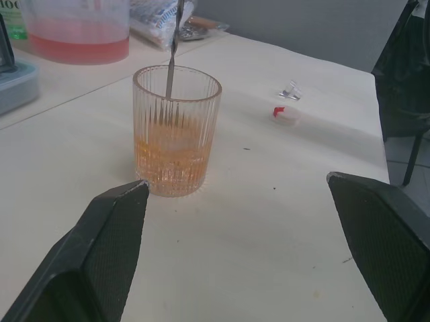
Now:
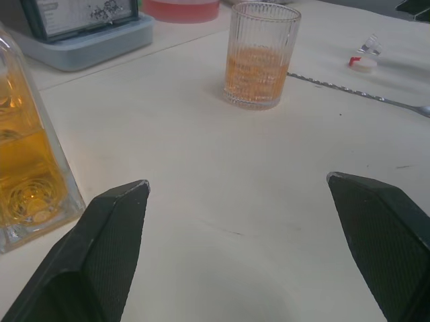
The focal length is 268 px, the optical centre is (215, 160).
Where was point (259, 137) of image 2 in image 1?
[184, 242]
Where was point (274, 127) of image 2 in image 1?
[201, 221]
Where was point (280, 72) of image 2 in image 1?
[202, 152]
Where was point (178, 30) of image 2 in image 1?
[77, 75]
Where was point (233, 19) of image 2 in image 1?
[137, 94]
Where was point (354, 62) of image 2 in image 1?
[278, 113]
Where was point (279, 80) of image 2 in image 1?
[202, 161]
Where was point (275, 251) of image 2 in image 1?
out of view
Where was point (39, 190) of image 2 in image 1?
out of view
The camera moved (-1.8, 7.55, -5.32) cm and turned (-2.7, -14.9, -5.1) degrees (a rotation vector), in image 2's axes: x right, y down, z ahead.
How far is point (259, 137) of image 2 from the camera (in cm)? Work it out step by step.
In image 1: (184, 242)
Lens distortion: small
Corrected for the turn = (184, 242) rotated by (2.7, 14.9, 5.1) degrees = (247, 228)
Shift in y = 228 - 137 = 91 px
Pixels from centre = 228 - 160 = 68 px
Depth = (focal length * move down - pixels from centre * move ahead) / shift = (268 * 7.55 - 68 * (-5.32)) / 91 = (2023.4 - (-361.76)) / 91 = 2385.16 / 91 = 26.2 cm
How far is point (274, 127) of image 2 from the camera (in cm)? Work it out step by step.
In image 1: (201, 221)
Lens distortion: small
Corrected for the turn = (201, 221) rotated by (2.7, 14.9, 5.1) degrees = (266, 210)
Shift in y = 210 - 127 = 83 px
Pixels from centre = 210 - 160 = 50 px
Depth = (focal length * move down - pixels from centre * move ahead) / shift = (268 * 7.55 - 50 * (-5.32)) / 83 = (2023.4 - (-266)) / 83 = 2289.4 / 83 = 27.6 cm
